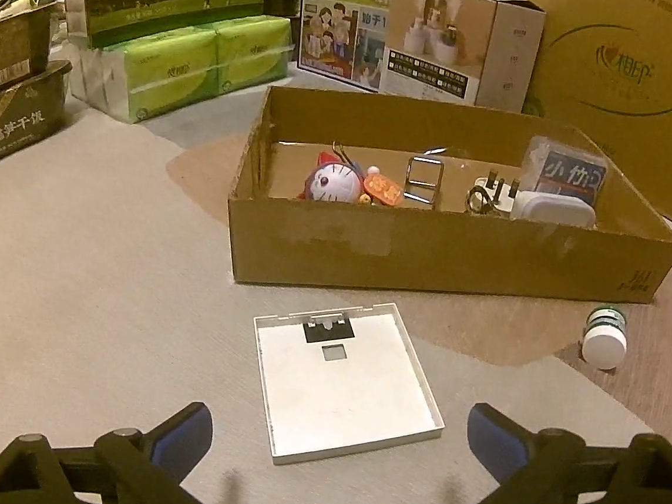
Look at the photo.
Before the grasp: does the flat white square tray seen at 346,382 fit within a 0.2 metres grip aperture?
Yes.

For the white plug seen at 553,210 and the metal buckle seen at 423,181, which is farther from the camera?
The metal buckle.

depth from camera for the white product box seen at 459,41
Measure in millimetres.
370 millimetres.

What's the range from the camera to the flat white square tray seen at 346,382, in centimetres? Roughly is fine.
23 centimetres.

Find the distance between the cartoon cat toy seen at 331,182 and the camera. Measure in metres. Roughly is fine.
0.29 metres.

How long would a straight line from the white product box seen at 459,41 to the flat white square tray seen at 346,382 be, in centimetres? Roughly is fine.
35 centimetres.

